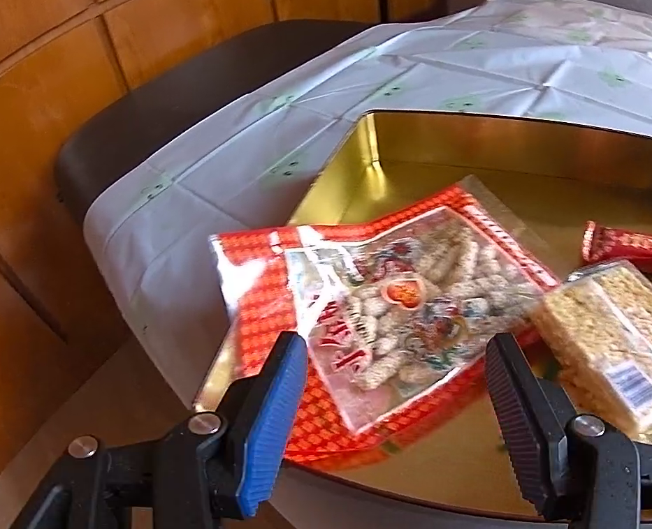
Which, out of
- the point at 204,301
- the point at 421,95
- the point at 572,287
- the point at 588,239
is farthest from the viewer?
the point at 421,95

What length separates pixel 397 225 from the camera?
0.976 ft

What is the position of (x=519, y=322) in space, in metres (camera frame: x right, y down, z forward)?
(0.106, 0.034, 0.221)

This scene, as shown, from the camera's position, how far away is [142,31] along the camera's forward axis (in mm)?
665

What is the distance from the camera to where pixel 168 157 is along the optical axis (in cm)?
45.9

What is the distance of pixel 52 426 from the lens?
2.770 ft

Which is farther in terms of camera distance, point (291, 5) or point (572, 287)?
point (291, 5)

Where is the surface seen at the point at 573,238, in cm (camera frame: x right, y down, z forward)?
(17.5, -1.6, 26.9)

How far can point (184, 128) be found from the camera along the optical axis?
1.660 ft

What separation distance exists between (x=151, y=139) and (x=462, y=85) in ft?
1.284

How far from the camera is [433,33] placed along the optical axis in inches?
22.63

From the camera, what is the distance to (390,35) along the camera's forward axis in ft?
1.917

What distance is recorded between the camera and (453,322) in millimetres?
230

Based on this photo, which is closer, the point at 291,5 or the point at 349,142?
the point at 349,142

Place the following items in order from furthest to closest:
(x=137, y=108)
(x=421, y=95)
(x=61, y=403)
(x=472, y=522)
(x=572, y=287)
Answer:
(x=61, y=403) → (x=137, y=108) → (x=421, y=95) → (x=572, y=287) → (x=472, y=522)

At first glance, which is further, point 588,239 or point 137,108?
point 137,108

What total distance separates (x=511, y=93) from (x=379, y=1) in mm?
862

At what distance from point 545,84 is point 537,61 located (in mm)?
67

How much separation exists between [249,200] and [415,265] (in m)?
0.173

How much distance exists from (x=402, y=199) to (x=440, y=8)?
1298 mm

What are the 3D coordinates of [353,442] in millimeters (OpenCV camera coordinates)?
(12, 91, 206)

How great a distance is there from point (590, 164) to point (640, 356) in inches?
7.63

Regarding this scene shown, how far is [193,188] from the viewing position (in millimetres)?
404
